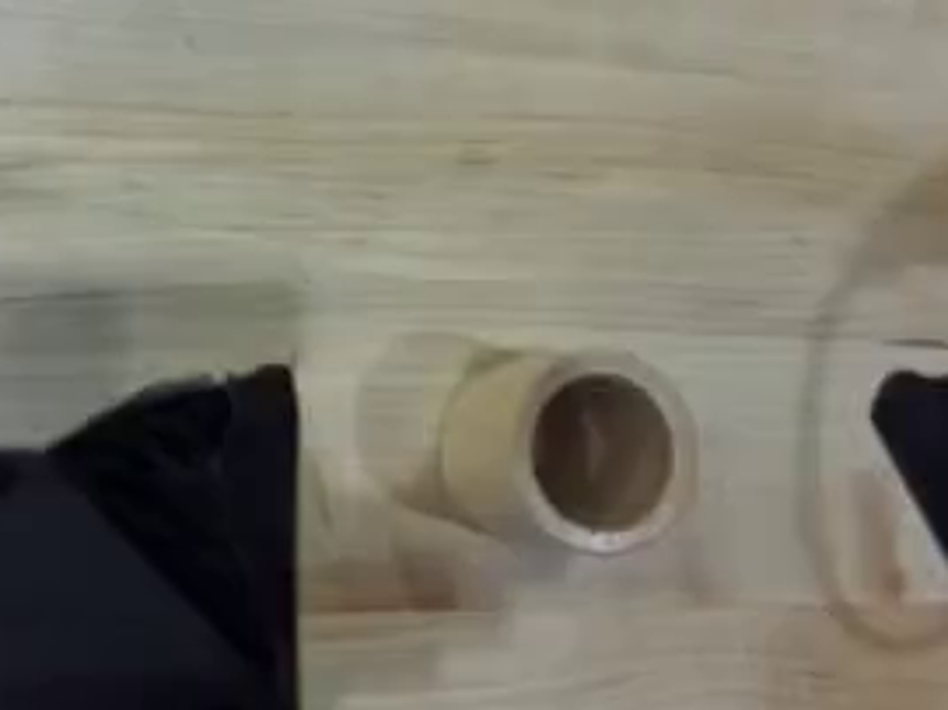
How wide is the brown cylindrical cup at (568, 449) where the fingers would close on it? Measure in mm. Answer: 52
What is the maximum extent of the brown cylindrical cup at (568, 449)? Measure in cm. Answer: 7.8
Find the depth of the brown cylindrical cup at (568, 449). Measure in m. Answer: 0.399
